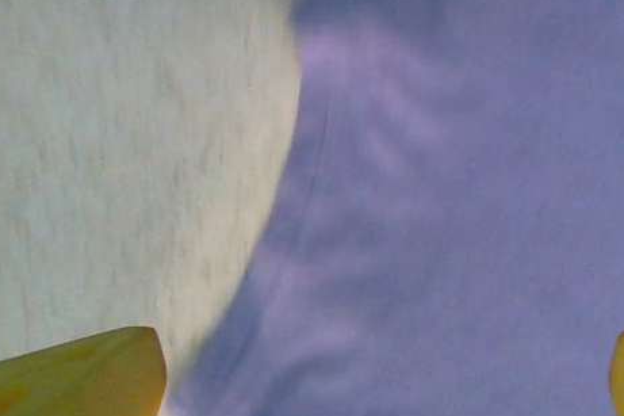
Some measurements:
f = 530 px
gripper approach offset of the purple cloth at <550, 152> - 14.6cm
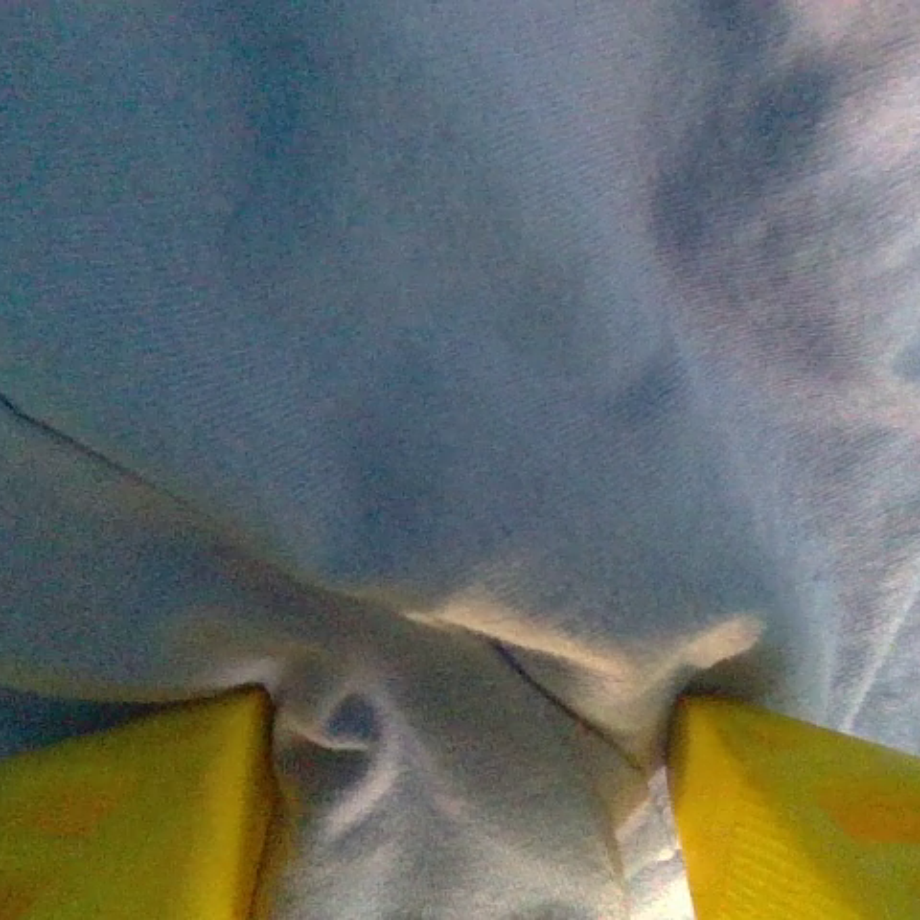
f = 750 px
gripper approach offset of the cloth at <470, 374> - 0.9cm
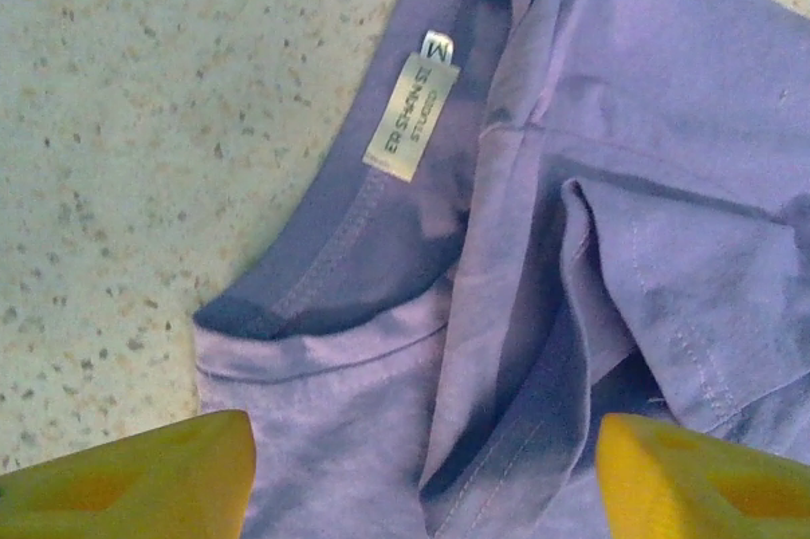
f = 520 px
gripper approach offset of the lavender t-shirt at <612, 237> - 8.4cm
